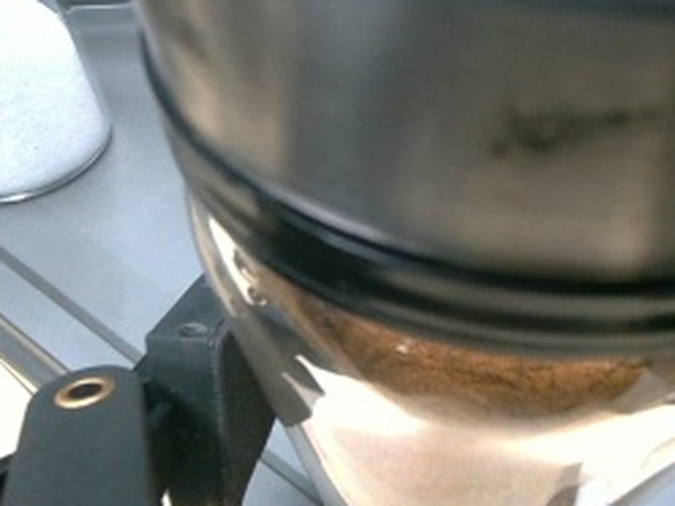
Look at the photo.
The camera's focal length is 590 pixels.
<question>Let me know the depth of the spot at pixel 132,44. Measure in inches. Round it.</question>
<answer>10</answer>
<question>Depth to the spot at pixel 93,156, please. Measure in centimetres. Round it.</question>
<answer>22</answer>
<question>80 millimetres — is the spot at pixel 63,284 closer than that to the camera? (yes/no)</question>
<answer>no</answer>
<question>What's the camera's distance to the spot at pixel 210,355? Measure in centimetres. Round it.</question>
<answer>7</answer>
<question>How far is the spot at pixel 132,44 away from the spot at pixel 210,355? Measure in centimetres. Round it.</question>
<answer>23</answer>
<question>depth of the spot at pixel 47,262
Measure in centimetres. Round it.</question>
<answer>19</answer>
